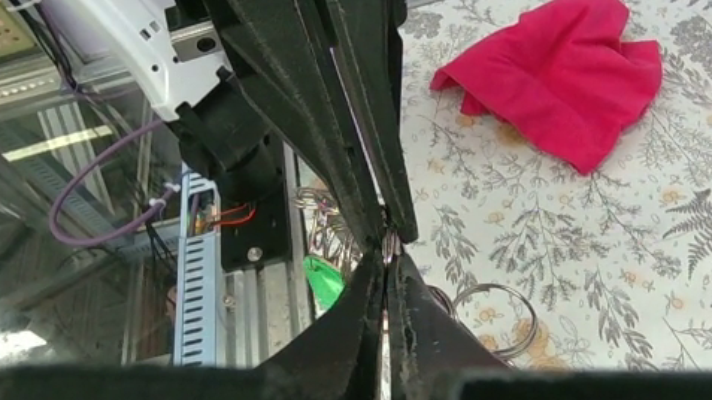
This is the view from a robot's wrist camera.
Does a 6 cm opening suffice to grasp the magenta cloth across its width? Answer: No
